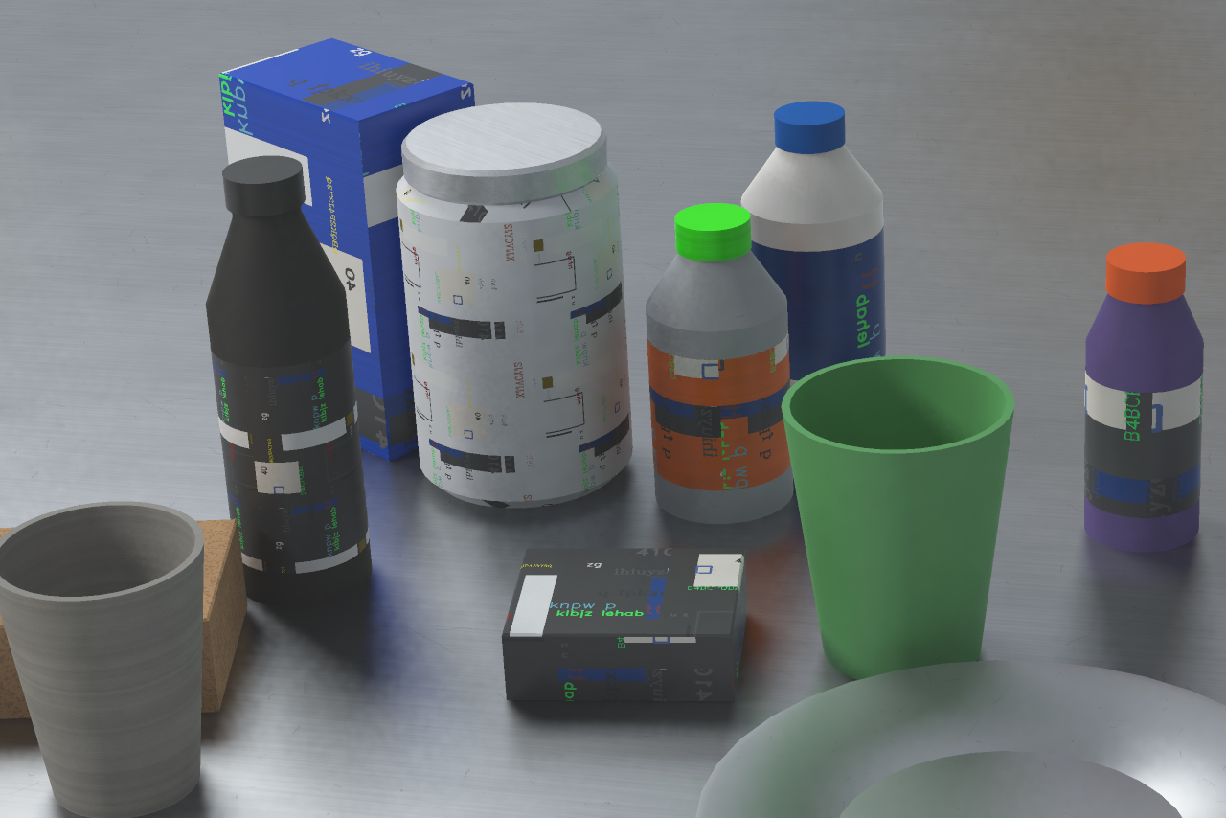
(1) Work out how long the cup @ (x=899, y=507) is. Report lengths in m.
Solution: 0.12 m
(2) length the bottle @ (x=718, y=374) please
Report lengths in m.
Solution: 0.13 m
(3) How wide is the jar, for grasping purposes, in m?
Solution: 0.09 m
